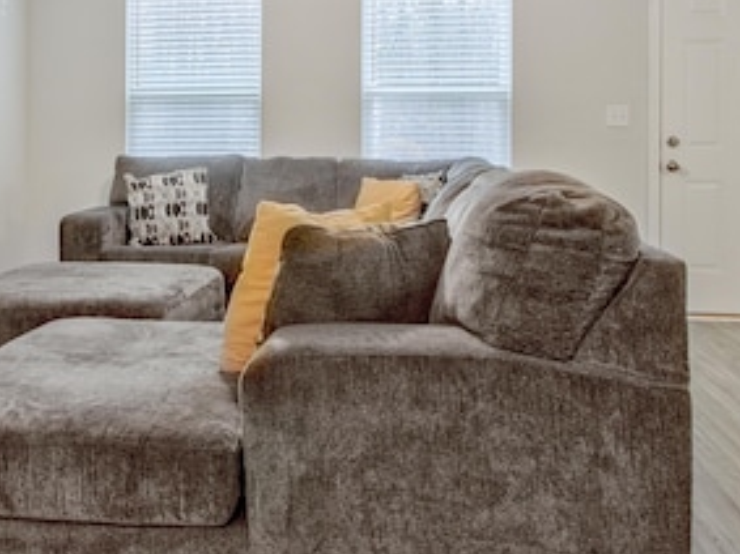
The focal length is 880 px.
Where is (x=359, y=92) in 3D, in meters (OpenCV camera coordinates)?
(-0.07, -1.13, 5.34)

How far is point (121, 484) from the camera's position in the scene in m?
1.57

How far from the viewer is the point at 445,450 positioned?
1.59m

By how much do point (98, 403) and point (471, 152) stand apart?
4019mm

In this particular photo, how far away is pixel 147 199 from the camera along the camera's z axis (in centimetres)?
469

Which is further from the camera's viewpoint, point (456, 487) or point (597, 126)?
point (597, 126)

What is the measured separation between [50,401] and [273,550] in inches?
20.3

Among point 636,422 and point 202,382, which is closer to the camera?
point 636,422

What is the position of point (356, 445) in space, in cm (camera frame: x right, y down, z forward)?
(-3, 29, 159)

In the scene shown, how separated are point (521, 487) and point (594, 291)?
35cm

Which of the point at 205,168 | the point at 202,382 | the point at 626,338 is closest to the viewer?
the point at 626,338

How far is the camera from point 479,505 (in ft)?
5.27

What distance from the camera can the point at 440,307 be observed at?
1.79 m

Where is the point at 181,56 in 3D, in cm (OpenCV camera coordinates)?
(-118, -139, 533)

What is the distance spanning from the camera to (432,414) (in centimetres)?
158

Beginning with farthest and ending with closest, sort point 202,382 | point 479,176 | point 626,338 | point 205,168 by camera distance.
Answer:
point 205,168 > point 479,176 > point 202,382 > point 626,338

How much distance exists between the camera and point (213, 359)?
82.1 inches

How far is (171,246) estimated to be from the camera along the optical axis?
180 inches

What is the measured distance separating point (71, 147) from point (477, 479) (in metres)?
4.50

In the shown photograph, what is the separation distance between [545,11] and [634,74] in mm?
617

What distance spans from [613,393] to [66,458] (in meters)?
0.95

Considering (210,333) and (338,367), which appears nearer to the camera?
(338,367)

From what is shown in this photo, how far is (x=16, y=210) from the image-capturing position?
5.32m
